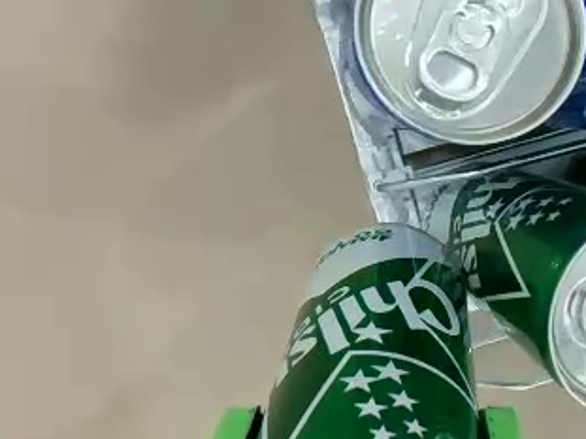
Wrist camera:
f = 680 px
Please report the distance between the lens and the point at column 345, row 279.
6.5 inches
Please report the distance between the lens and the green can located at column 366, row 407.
4.5 inches
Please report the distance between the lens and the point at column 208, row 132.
11.4 inches
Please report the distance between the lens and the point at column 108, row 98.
11.4 inches
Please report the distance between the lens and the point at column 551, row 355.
5.9 inches
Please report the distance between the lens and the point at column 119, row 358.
12.2 inches
